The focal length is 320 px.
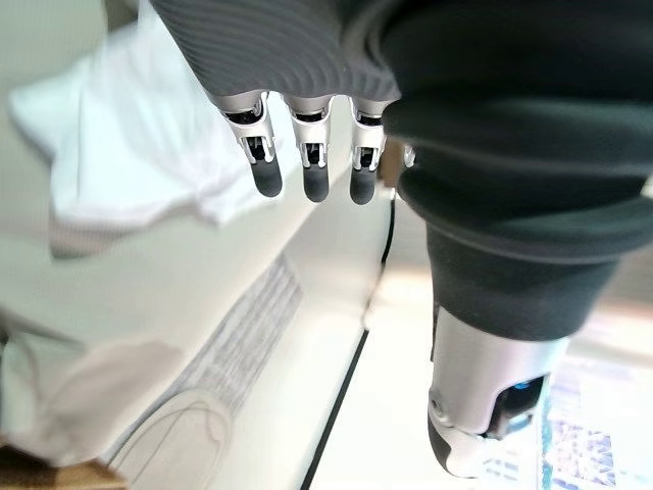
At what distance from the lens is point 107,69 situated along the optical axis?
0.219 meters

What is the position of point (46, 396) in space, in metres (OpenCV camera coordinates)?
(-0.320, 0.151, 0.352)

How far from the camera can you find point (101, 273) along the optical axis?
0.914ft

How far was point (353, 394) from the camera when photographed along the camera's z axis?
2.231 metres

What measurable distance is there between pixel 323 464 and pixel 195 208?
2.101 m

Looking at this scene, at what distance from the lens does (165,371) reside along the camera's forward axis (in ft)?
1.352

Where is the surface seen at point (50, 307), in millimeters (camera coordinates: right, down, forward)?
(-243, 40, 273)

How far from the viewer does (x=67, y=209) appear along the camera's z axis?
0.243 meters

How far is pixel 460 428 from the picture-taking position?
79 millimetres

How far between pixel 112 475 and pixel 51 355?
0.333 metres

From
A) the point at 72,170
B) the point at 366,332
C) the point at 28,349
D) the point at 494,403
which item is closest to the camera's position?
the point at 494,403

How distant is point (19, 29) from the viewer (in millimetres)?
185

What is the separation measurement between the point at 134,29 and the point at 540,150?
274mm

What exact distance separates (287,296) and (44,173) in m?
1.161

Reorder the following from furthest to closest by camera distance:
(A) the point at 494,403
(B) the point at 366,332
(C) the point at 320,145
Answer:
(B) the point at 366,332 > (C) the point at 320,145 > (A) the point at 494,403

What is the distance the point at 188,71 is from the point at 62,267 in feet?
0.623

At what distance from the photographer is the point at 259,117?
0.406 feet

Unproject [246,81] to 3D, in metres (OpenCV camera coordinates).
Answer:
(-0.022, -0.047, 0.082)

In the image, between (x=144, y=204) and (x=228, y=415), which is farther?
(x=228, y=415)

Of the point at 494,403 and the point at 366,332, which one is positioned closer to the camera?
the point at 494,403

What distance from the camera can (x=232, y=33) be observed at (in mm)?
66

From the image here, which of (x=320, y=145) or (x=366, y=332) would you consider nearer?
(x=320, y=145)

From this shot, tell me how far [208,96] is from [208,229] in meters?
0.249
